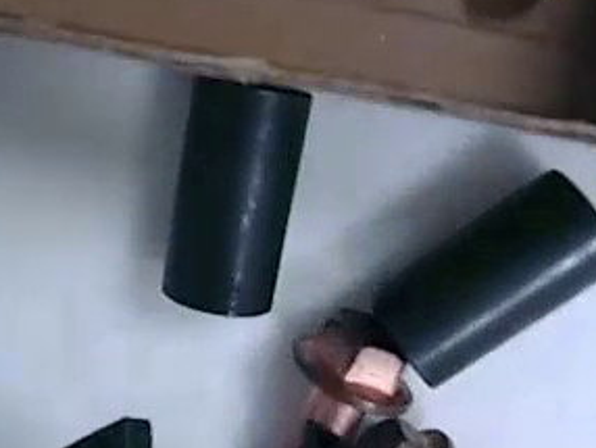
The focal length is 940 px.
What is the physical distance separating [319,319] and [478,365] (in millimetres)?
27

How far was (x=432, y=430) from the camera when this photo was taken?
0.155 metres

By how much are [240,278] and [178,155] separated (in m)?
0.024

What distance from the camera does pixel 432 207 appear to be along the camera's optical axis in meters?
0.152

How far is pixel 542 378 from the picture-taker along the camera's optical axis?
158mm

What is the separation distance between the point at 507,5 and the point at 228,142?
47 mm

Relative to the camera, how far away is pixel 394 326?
0.456 ft

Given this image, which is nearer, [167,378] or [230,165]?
[230,165]

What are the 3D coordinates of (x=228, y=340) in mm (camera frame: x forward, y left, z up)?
(155, 12, -19)

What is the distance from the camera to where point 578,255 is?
137mm

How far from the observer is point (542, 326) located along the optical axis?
15.6cm

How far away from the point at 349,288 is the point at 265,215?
0.075 feet

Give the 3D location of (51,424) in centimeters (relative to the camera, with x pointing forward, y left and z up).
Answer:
(15.7, 4.3, -3.5)

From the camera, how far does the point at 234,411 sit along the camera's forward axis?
6.20 inches

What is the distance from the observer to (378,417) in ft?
0.498

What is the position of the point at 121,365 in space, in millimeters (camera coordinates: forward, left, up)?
(156, 30, -24)

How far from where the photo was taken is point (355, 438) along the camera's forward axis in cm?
15.3
